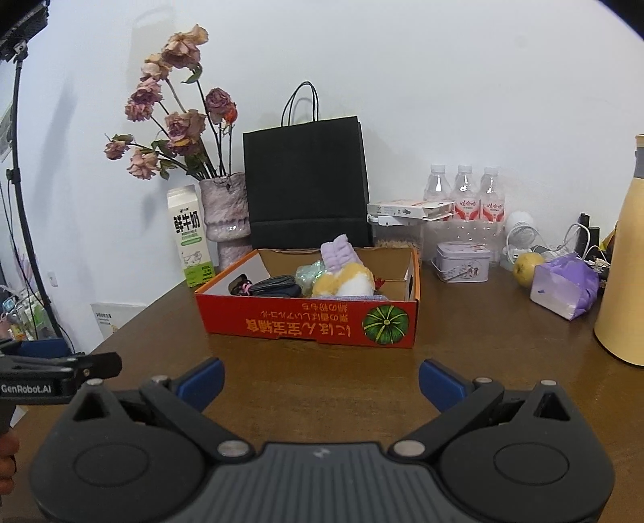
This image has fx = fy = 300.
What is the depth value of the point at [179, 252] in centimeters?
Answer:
Its depth is about 63.5 cm.
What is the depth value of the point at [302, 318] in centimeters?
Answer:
Its depth is about 39.9 cm.
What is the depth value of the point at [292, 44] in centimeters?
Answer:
Its depth is about 53.6 cm.
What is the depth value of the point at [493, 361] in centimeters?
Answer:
Its depth is about 32.7 cm.
